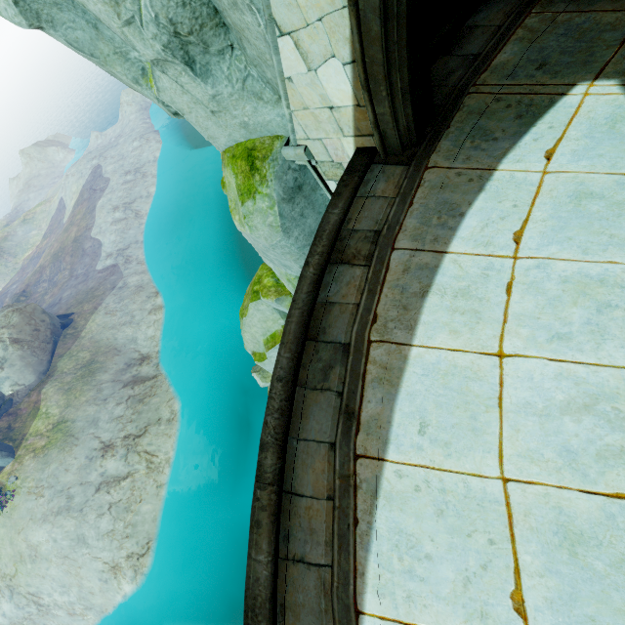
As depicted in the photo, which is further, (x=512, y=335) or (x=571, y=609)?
(x=512, y=335)

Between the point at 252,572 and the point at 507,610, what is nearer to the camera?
the point at 507,610

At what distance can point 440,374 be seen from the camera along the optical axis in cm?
253

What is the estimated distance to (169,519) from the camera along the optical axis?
2244 cm

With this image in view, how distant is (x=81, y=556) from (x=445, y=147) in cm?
3069

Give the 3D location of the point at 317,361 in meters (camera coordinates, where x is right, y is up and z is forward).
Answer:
(0.05, -0.49, 3.13)

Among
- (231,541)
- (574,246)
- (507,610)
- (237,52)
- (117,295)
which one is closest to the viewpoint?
(507,610)

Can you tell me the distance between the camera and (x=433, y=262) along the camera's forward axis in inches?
115

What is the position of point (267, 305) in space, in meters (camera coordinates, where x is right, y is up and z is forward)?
(-1.76, 0.28, 12.11)

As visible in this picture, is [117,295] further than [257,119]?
Yes

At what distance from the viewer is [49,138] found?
7444 cm

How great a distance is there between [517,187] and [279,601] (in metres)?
4.02

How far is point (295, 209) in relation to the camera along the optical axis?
18.6 ft

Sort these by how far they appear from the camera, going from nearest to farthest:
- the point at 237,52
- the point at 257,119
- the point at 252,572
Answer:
1. the point at 252,572
2. the point at 237,52
3. the point at 257,119

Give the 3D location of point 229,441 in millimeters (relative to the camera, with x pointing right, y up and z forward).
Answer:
(-6659, -10442, 25219)

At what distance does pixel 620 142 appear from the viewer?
249cm

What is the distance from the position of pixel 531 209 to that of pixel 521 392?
5.06ft

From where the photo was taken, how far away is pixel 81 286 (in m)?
35.2

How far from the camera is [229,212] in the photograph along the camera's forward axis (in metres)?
38.4

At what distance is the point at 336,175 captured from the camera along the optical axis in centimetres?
464

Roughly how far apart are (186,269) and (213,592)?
1102 inches

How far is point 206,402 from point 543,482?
26433 mm

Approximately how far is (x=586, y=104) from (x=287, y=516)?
14.6ft
